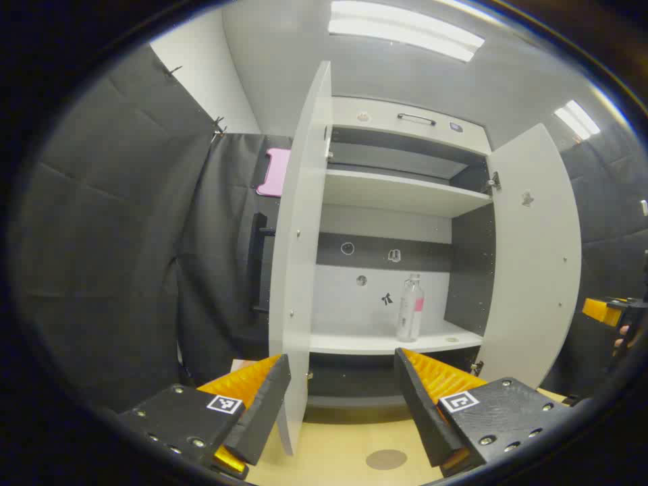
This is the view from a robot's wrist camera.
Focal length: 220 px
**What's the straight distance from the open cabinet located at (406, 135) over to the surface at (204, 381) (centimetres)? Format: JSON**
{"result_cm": 139.9}

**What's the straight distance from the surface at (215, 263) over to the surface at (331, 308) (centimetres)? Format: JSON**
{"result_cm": 55.4}

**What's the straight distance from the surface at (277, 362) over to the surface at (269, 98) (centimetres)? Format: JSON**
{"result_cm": 256.7}

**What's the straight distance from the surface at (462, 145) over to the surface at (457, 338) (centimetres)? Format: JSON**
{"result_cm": 64.7}

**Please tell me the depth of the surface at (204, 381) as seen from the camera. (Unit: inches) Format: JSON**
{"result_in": 28.7}

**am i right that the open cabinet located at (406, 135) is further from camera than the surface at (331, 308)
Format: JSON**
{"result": false}

